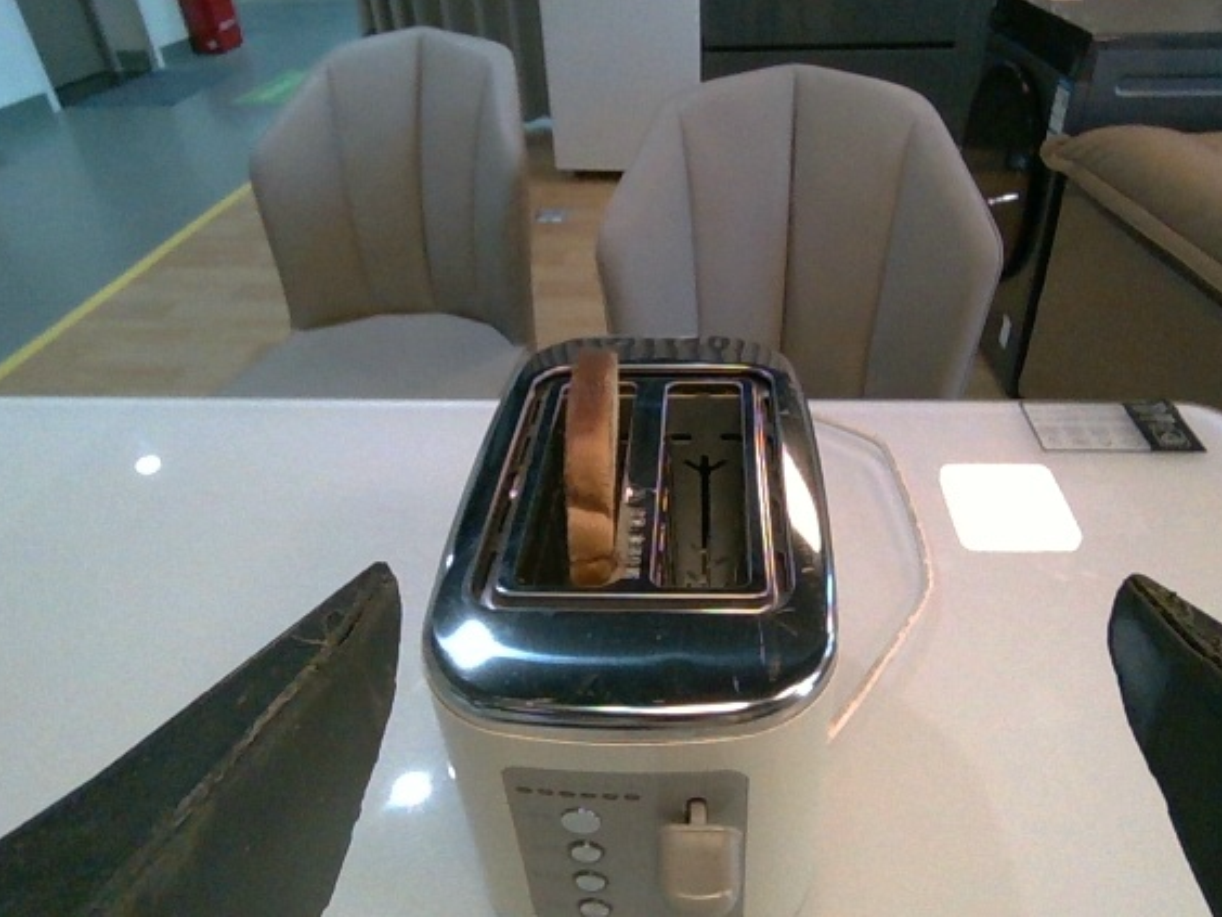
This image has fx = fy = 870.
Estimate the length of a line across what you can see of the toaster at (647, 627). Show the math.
Actual size ~ 14.1 cm
Edge pixels: (425, 627), (835, 627)
Apparent size = 835 - 425 = 410 px
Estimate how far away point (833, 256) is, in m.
1.140
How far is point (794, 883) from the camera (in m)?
0.350
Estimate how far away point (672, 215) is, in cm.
108.4
